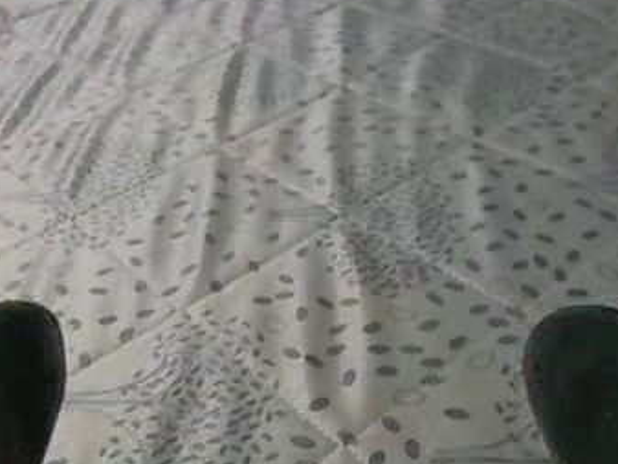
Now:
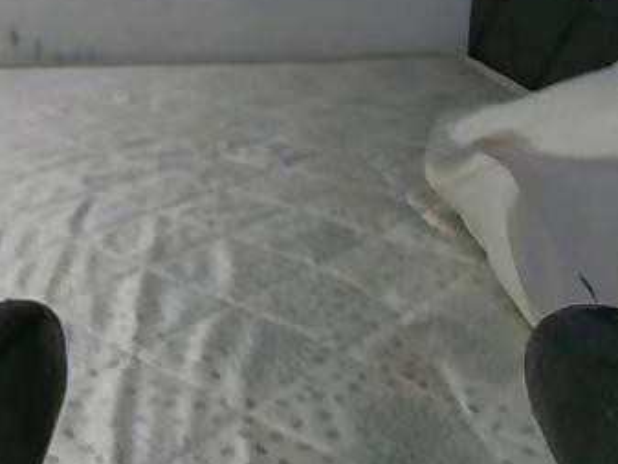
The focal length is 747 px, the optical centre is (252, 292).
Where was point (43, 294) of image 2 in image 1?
[239, 31]
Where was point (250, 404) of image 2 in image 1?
[478, 131]
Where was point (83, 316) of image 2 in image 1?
[284, 50]
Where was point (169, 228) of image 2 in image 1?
out of view
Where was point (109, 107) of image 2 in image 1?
out of view
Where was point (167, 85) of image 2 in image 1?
out of view
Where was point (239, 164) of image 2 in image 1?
out of view
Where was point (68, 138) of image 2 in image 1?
out of view
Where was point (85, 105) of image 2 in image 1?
out of view
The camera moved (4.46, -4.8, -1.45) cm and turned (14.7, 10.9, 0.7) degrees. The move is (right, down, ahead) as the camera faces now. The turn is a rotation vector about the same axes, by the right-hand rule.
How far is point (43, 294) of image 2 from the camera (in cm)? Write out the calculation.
Match in image 1: (239, 31)
Lens distortion: small
With the camera's turn undone = (239, 31) rotated by (-14.7, -10.9, -0.7) degrees = (97, 231)
Parallax in y = 231 - 294 = -63 px
Pixels from centre = 231 - 292 = -61 px
Depth = (focal length · move down - pixels from centre · move ahead) / parallax = (747 · (-4.8) - (-61) · (-1.45)) / (-63) = (-3585.6 - 88.45) / (-63) = -3674.05 / (-63) = 58.3 cm
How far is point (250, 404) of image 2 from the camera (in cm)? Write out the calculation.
Match in image 1: (478, 131)
Lens distortion: small
With the camera's turn undone = (478, 131) rotated by (-14.7, -10.9, -0.7) degrees = (325, 326)
Parallax in y = 326 - 404 = -78 px
Pixels from centre = 326 - 292 = 34 px
Depth = (focal length · move down - pixels from centre · move ahead) / parallax = (747 · (-4.8) - 34 · (-1.45)) / (-78) = (-3585.6 - (-49.3)) / (-78) = -3536.3 / (-78) = 45.3 cm
